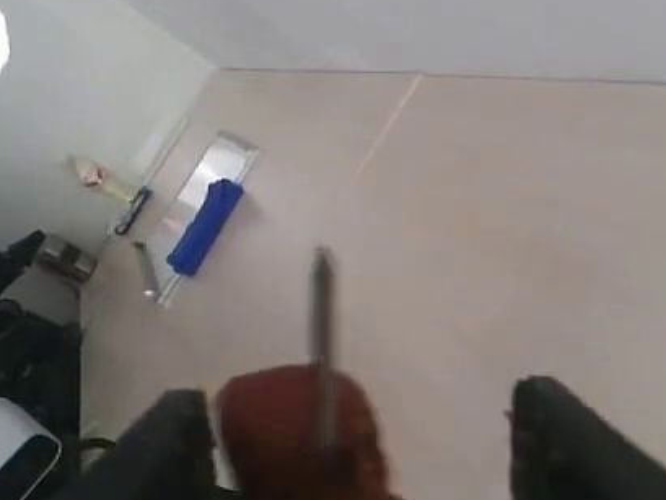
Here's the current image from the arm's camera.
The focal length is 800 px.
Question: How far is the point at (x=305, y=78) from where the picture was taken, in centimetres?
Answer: About 129 cm from the camera.

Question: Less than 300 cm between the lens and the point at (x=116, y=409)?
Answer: Yes

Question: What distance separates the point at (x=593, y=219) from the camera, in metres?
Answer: I'd estimate 0.51 m.

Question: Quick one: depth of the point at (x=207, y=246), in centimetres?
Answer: The camera is 123 cm from the point at (x=207, y=246).

